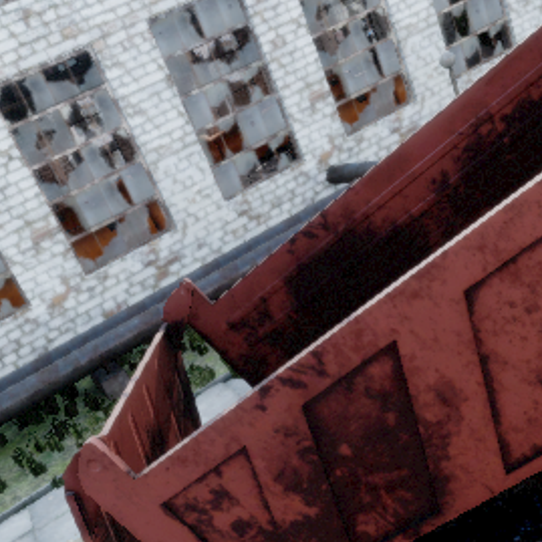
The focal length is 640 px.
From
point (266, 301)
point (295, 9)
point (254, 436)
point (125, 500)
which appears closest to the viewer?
point (254, 436)

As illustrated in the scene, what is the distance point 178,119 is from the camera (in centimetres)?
1790

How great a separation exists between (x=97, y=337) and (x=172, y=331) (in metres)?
7.42

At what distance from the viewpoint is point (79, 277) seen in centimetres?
1696

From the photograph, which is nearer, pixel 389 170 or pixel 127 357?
pixel 389 170

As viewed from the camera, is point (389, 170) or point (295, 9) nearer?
point (389, 170)

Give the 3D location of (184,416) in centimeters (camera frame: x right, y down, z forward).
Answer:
(-96, 161, 691)

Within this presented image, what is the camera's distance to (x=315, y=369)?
372 cm

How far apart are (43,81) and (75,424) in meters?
25.9

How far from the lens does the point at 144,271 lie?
17.8m

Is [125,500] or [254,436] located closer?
[254,436]

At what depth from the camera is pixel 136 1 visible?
56.2 feet

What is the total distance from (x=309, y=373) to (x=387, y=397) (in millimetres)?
488

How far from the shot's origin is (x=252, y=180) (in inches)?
1158

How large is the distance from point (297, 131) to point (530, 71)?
13939 millimetres

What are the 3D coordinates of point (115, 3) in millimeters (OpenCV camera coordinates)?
(-3988, -6703, 16905)

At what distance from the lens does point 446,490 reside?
393 cm

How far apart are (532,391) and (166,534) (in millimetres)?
2528

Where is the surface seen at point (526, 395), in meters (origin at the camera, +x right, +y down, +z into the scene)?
(1.44, 0.72, 3.70)

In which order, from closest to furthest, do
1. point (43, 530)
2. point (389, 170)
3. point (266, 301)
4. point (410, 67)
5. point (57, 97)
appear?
point (389, 170), point (266, 301), point (43, 530), point (410, 67), point (57, 97)

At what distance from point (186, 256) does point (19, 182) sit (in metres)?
4.85

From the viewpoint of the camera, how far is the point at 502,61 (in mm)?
5952

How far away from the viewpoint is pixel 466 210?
21.0 feet
